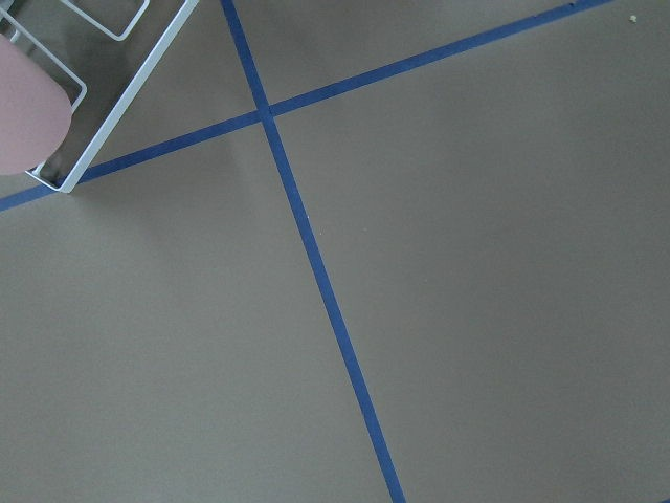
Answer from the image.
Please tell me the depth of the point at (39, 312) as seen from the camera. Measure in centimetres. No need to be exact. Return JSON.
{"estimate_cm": 38}
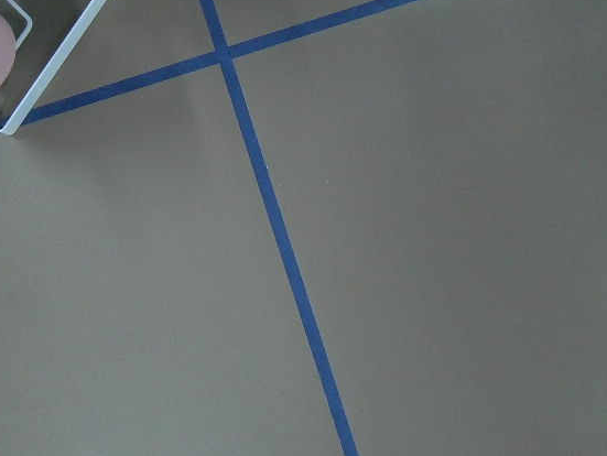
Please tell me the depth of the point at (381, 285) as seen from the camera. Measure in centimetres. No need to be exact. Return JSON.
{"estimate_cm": 38}
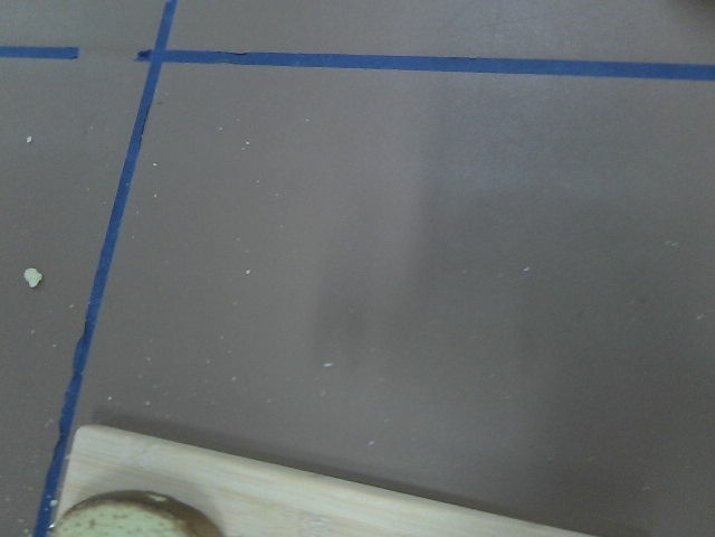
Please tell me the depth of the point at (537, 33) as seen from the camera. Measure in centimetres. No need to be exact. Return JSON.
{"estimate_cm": 33}
